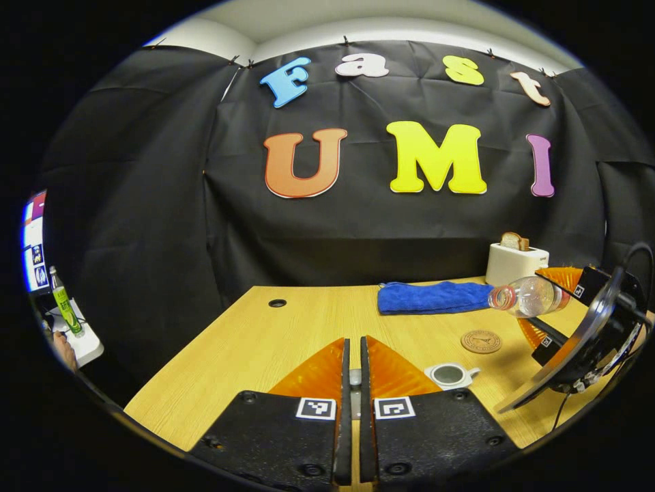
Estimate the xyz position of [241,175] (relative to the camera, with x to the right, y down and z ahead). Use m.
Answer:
(-0.322, -0.292, 0.725)

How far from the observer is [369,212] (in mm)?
680

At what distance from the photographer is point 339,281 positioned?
0.74m

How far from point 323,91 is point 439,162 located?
575mm

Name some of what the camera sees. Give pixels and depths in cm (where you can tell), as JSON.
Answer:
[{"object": "clear water bottle", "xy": [529, 296]}, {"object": "white toaster", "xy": [516, 260], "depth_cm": 44.4}, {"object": "white teapot", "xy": [449, 374], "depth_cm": 21.4}, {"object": "folded blue cloth", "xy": [433, 296], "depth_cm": 51.5}, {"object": "teapot lid", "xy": [354, 378]}, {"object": "monitor", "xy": [35, 240]}]

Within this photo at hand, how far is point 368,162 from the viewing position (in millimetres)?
672

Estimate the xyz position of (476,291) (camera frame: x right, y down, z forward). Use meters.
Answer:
(0.419, 0.147, 0.502)

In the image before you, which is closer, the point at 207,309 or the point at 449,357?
the point at 449,357

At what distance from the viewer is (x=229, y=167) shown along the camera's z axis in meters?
0.72

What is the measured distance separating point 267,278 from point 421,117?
87.2 centimetres

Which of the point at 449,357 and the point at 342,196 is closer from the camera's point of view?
the point at 449,357

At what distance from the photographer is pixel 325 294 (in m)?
0.66

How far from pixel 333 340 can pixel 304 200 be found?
0.50 metres

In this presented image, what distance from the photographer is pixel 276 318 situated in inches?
19.79

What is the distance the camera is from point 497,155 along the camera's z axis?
54.7 cm

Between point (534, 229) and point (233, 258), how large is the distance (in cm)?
117.1

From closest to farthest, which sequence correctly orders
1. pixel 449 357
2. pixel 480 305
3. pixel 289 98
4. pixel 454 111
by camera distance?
pixel 449 357 < pixel 480 305 < pixel 454 111 < pixel 289 98

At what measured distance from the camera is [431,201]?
0.64 metres
